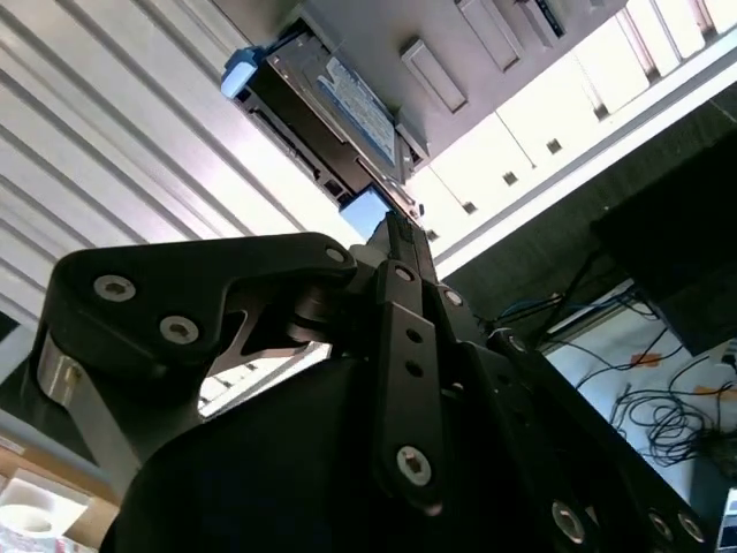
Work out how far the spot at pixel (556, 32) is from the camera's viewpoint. 11.1 inches
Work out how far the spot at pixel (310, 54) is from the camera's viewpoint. 9.4 inches
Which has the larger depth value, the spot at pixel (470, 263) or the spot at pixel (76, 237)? the spot at pixel (470, 263)
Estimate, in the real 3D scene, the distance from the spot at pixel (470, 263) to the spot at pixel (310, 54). 46.1 inches
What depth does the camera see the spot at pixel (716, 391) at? 56.4 inches
